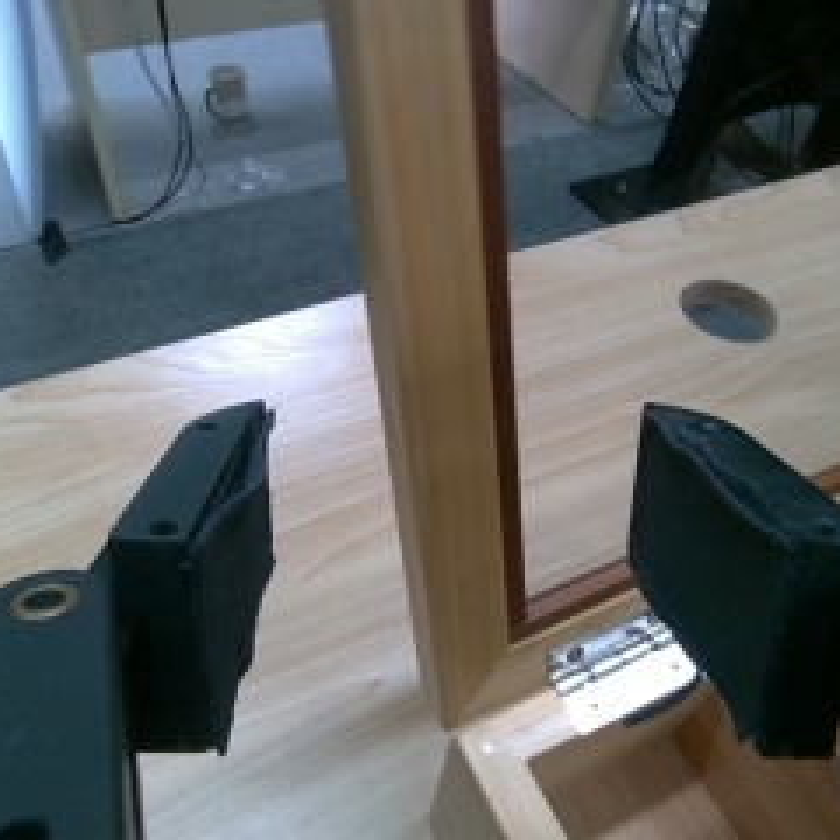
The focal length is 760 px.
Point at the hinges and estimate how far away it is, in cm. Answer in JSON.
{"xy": [617, 663], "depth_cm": 18.5}
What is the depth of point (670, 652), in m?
0.188
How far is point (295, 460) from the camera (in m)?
0.317
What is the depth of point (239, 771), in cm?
23.4
